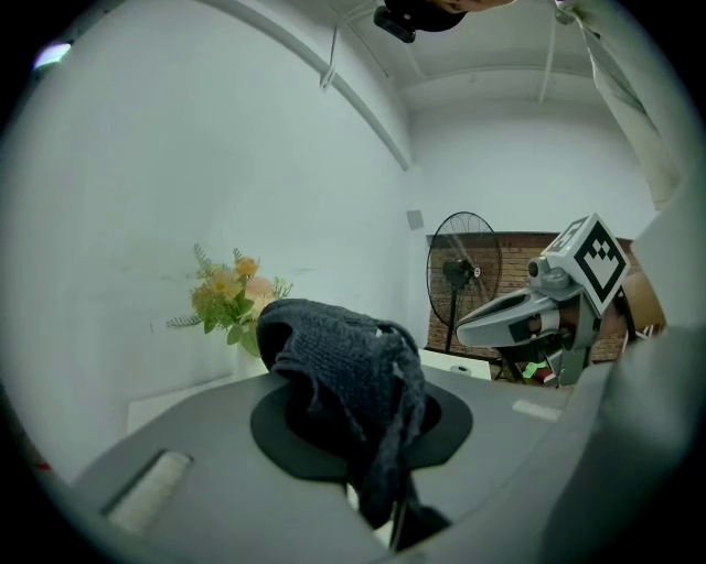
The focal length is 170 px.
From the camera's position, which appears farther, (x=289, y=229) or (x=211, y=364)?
(x=289, y=229)

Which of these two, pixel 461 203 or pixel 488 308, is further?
pixel 461 203

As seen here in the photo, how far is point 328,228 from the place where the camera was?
0.689m

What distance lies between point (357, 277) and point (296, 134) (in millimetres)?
711

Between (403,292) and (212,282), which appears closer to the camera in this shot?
(212,282)

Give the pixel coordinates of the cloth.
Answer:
(343,365)

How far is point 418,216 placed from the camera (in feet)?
5.134

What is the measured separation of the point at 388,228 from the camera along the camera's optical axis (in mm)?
1217

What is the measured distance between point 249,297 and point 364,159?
1.053 metres

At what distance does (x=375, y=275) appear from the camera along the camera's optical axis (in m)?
1.051

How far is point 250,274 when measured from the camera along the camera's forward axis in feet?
0.894

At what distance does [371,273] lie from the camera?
3.299 ft

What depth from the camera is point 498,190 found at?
1.190 meters

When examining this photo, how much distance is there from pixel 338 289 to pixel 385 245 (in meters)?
0.587

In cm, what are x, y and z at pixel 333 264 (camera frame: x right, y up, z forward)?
(-8.9, 6.2, 72.9)

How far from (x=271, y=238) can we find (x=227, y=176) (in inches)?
8.80

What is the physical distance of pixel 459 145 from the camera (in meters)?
1.311

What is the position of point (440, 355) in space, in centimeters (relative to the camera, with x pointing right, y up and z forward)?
(30.1, -26.6, 51.0)
